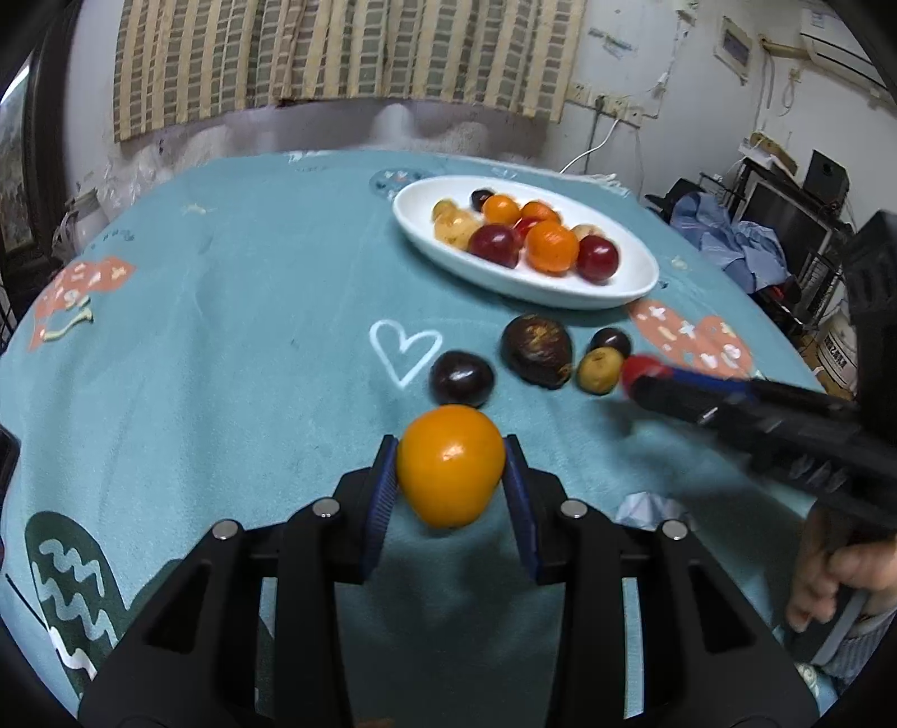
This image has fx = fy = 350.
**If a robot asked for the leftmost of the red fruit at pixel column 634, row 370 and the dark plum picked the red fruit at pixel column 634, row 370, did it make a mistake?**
Yes

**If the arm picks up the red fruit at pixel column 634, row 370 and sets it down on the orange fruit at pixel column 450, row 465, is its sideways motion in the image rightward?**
No

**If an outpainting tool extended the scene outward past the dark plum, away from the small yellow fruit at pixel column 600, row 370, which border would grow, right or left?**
Left

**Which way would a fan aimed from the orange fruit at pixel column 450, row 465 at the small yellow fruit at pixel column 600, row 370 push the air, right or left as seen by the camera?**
Right

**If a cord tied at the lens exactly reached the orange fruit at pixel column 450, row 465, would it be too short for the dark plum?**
Yes

